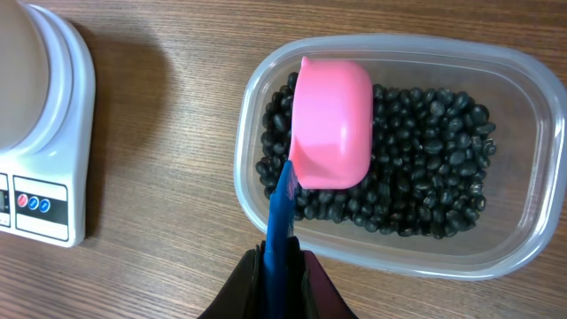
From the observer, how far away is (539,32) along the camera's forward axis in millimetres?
193

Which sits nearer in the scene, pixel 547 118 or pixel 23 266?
pixel 547 118

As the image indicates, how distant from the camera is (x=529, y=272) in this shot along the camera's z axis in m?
0.195

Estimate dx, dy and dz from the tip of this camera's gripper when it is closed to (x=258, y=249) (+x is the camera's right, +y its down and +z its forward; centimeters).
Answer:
(-0.7, -0.7, -0.5)

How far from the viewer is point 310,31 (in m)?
0.228

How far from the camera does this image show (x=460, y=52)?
140mm

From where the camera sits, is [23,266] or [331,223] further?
[23,266]

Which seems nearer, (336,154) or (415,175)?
(336,154)

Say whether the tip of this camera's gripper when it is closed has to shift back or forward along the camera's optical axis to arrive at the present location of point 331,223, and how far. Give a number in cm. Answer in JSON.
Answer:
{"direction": "forward", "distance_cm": 8.3}

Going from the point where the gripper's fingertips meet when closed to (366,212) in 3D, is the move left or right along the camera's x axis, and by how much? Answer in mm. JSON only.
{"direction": "right", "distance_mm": 53}

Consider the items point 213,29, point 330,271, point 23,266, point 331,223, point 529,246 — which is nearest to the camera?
point 529,246

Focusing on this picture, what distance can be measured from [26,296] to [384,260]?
368 mm

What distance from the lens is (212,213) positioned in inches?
9.82

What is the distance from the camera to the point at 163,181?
260 mm

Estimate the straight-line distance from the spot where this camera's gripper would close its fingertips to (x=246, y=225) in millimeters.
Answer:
151

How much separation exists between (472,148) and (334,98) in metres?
0.104

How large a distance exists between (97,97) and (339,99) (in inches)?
9.81

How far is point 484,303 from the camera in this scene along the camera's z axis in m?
0.202

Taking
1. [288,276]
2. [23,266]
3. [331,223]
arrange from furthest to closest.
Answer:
[23,266], [331,223], [288,276]

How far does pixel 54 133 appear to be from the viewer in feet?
0.821

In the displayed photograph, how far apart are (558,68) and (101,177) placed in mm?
377

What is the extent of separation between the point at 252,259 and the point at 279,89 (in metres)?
0.113

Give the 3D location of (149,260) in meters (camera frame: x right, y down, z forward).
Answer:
(-0.122, 0.095, 0.265)

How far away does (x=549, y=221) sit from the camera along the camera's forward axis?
0.132 metres

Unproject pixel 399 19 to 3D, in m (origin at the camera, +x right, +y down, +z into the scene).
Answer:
(0.088, -0.104, 0.213)

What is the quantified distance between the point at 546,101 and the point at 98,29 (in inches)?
13.61

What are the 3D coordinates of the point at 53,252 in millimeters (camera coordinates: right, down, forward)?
(-233, 96, 292)
